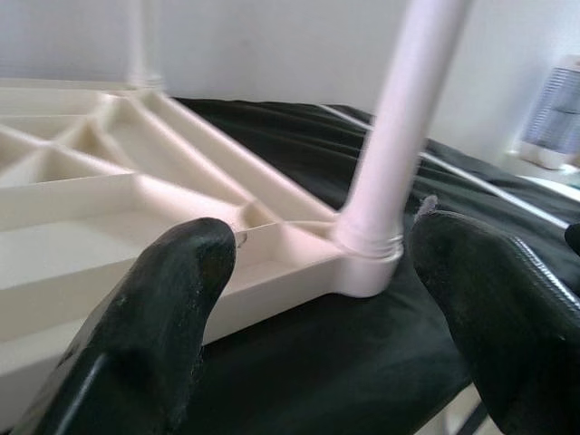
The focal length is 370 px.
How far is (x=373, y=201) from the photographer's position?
247mm

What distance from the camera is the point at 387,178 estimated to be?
238 millimetres

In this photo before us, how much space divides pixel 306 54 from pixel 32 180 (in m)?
0.60

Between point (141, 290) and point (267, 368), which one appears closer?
point (141, 290)

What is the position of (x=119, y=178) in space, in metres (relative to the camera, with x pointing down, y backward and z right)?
(-0.028, -0.292, -0.139)

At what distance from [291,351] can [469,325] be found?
5.96 inches

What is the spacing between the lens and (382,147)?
0.24m

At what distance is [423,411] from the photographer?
0.657 ft

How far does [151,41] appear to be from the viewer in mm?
505

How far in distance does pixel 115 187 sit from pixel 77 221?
38 millimetres

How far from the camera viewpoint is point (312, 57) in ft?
2.52

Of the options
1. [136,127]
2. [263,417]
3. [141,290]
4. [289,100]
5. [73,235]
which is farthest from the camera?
[289,100]

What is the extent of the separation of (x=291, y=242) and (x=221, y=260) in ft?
0.60

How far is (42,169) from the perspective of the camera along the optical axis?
304 mm

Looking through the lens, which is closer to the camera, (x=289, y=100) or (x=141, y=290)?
(x=141, y=290)

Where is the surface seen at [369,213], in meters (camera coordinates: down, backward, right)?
(0.000, -0.250, 0.051)

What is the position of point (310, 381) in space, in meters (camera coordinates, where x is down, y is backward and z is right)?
(0.089, -0.196, 0.009)

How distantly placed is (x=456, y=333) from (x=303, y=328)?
0.515ft

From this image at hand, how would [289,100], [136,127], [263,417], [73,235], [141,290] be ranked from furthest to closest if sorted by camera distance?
[289,100], [136,127], [73,235], [263,417], [141,290]

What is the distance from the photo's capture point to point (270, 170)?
35.3cm

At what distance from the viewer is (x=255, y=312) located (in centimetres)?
22.3

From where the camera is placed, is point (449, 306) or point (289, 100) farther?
point (289, 100)

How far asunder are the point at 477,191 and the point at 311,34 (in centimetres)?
45.8
